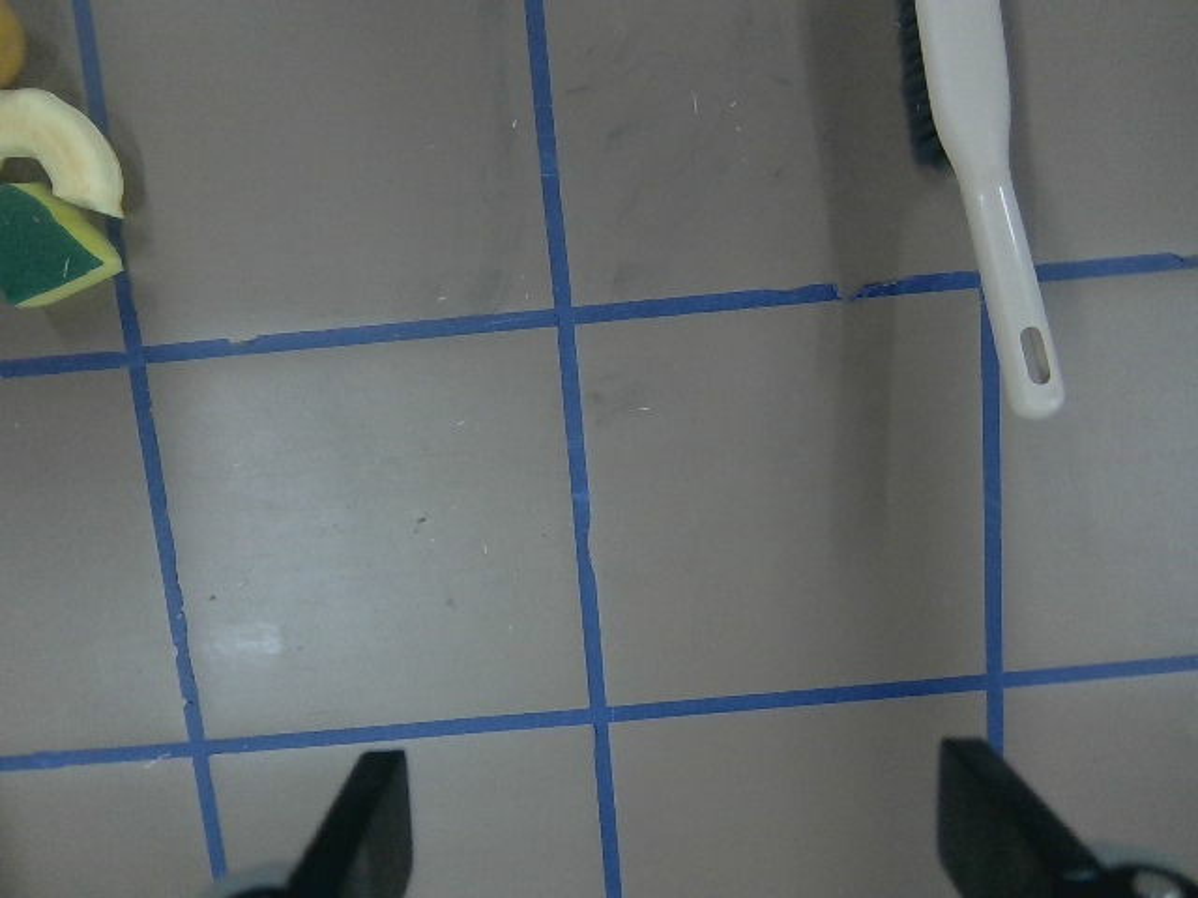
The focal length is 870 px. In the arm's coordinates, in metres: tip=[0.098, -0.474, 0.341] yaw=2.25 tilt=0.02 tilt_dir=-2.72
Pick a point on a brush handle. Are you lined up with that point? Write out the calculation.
Brush handle: at (1024, 347)
Spot straight below the gripper: (626, 501)
Offset right in the image: about 0.190 m
Offset up in the image: about 0.082 m
Image right, in the arm's axes = (cos(yaw), sin(yaw)) = (cos(2.25), sin(2.25)) = (-0.628, 0.778)
Image up, in the arm's axes = (-sin(yaw), cos(yaw)) = (-0.778, -0.628)
Move = offset right * image right + offset up * image up = 0.190 * (-0.628, 0.778) + 0.082 * (-0.778, -0.628) = (-0.183, 0.096) m
New position = tip + move = (0.098, -0.474) + (-0.183, 0.096) = (-0.085, -0.378) m
Distance to move = sqrt((-0.183)^2 + 0.096^2) = 0.207 m
Lined up (within 0.02 m)? 0.207 >= 0.02, so no
